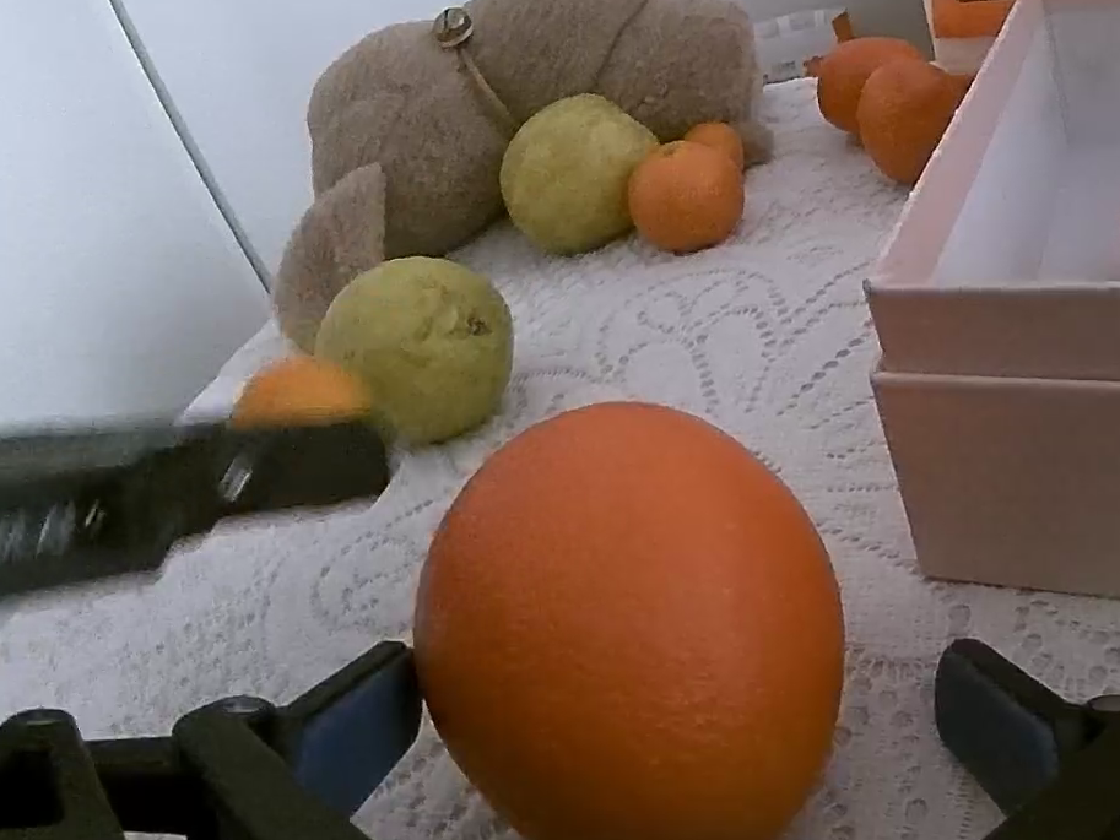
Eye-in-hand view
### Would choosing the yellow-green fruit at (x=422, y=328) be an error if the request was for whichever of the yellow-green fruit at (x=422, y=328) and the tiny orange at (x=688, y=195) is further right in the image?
yes

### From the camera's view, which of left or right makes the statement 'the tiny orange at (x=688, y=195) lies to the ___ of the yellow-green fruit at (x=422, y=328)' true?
right

